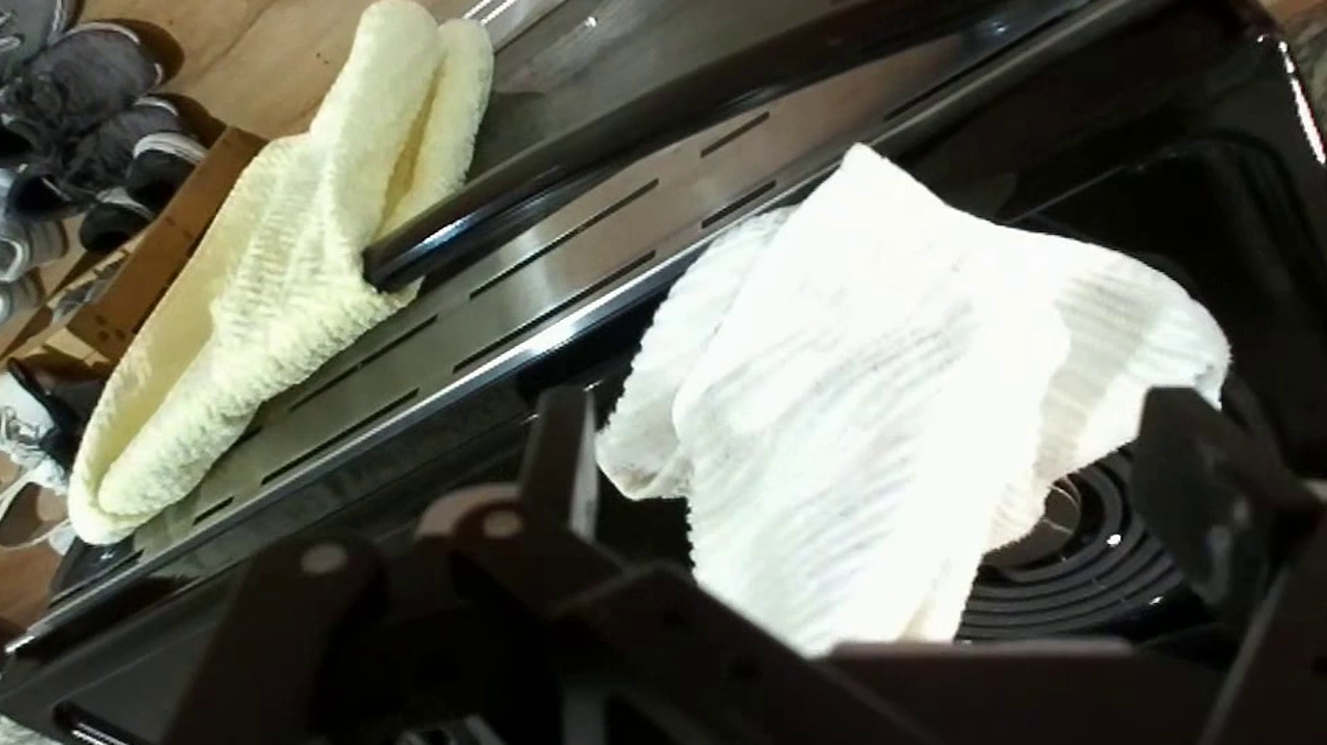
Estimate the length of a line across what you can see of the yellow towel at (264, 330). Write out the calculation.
True size ≈ 41.7 cm
Edges: (137, 525), (467, 22)
Apparent size = √((467 − 137)² + (525 − 22)²) = 602 px
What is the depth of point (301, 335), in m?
0.475
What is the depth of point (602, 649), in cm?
8.8
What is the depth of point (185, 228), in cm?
131.6
